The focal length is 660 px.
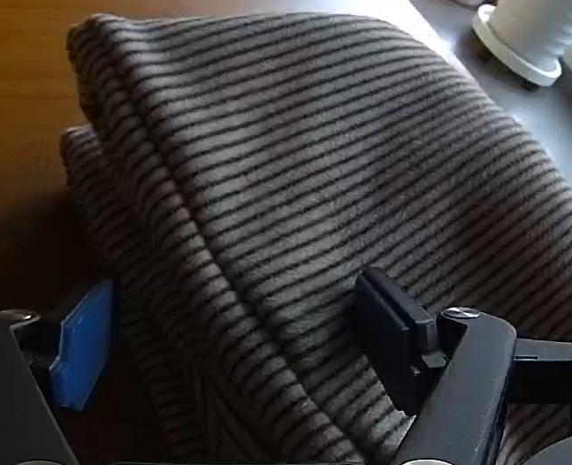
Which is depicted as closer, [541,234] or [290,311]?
[290,311]

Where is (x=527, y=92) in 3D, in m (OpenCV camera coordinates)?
(0.706, -0.384, 1.805)

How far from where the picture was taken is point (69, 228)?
0.703 feet

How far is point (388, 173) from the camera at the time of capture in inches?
6.41

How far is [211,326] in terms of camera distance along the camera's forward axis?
13.9cm

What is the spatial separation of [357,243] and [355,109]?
3.7 centimetres

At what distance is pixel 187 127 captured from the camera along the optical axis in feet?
0.488

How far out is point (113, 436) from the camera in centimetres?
17.6

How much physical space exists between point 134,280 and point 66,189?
79 millimetres

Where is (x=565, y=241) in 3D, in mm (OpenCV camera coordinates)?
(71, 4, 159)

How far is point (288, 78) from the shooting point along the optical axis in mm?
164

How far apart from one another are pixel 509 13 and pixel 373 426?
73.18 inches

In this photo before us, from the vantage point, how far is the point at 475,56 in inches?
71.32

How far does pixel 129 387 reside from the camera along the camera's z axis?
0.190m

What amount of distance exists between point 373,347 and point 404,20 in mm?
353

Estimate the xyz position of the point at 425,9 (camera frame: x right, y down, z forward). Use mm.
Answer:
(432, -661, 1895)

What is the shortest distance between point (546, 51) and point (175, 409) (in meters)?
1.864

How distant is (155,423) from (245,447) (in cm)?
6.1

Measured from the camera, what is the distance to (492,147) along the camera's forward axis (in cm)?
17.3
